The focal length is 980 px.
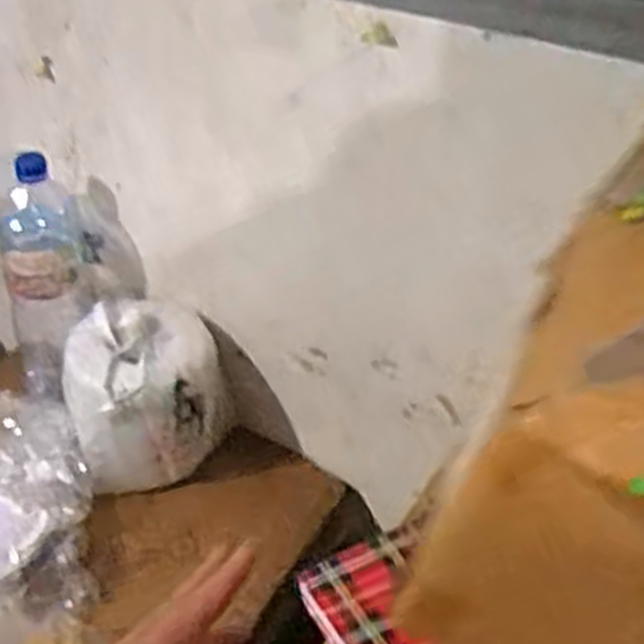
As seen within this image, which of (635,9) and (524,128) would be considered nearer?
(635,9)

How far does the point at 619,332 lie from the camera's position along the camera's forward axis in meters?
0.428

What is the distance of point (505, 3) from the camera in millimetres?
693

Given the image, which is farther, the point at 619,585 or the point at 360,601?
the point at 360,601

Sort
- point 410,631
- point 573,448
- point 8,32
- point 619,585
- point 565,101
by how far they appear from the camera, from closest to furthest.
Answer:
point 573,448 → point 619,585 → point 410,631 → point 565,101 → point 8,32

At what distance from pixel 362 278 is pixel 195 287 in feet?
0.601

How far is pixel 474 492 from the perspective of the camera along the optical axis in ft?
1.535

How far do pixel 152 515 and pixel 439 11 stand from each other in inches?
23.08

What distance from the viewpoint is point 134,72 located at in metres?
0.954

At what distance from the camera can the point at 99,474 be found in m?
1.005

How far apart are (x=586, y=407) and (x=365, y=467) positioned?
2.206ft

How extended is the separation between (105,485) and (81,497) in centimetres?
4.5

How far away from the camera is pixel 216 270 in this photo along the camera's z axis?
0.985 m

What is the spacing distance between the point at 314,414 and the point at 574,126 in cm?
42.9

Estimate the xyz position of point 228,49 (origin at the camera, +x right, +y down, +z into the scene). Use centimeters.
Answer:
(-8.5, -24.5, 87.3)

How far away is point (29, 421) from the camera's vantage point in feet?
3.447

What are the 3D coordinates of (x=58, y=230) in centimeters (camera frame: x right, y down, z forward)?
(-28.4, -9.9, 103.1)

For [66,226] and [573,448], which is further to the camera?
[66,226]

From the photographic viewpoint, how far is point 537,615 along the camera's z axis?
1.629 feet

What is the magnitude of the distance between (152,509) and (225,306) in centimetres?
23.1

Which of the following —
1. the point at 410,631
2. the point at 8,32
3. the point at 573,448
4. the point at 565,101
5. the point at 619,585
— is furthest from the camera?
the point at 8,32

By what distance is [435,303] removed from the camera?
0.907 meters

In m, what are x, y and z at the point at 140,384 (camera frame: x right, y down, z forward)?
(-0.176, 0.060, 0.936)
